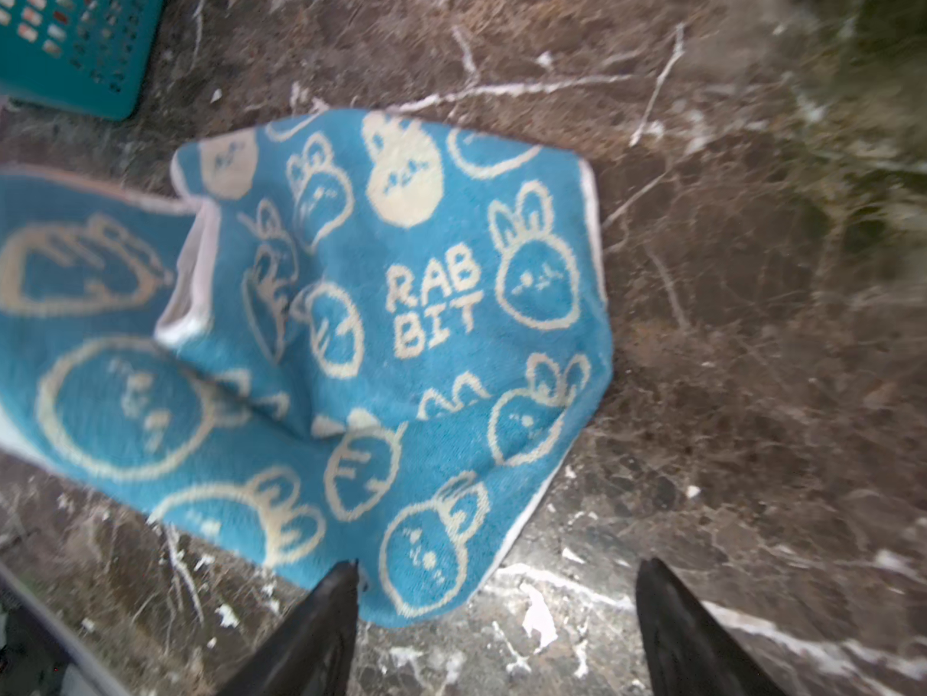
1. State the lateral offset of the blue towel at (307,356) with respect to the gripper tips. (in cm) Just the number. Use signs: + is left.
9.6
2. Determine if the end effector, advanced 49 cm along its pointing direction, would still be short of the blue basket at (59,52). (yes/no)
No.
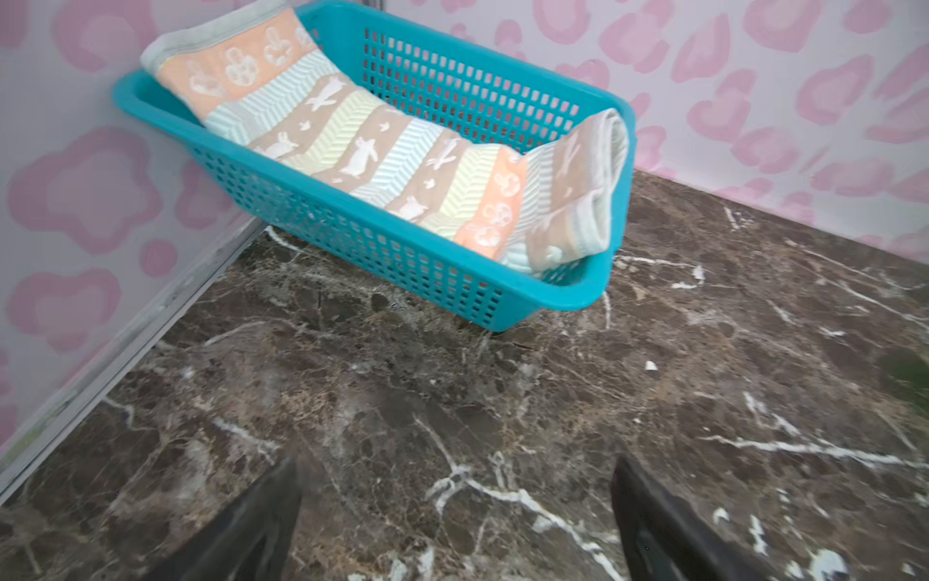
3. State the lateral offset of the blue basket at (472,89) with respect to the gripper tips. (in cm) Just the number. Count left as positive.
-2.8
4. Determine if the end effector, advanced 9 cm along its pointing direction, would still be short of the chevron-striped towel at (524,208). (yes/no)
Yes.
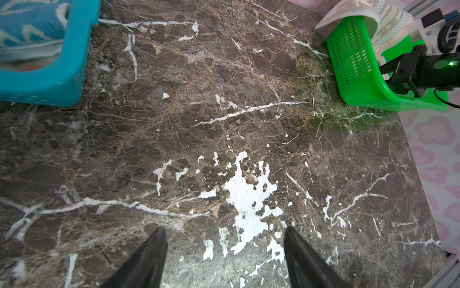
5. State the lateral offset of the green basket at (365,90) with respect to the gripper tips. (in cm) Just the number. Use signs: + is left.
-31.8
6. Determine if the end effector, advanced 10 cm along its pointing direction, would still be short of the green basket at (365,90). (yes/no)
Yes.
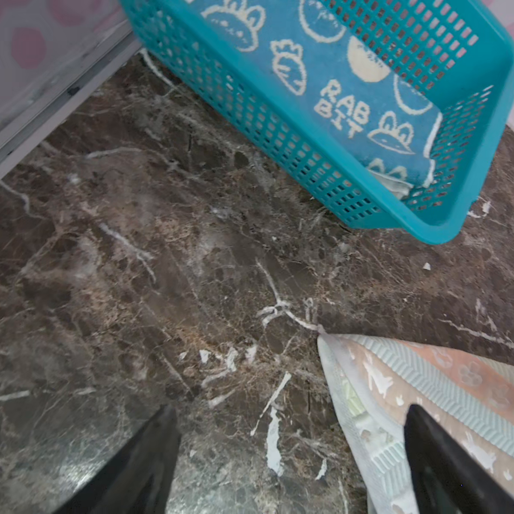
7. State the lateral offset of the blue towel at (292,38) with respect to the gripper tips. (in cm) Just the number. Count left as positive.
-0.8
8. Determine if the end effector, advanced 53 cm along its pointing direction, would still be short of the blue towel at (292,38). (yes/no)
No.
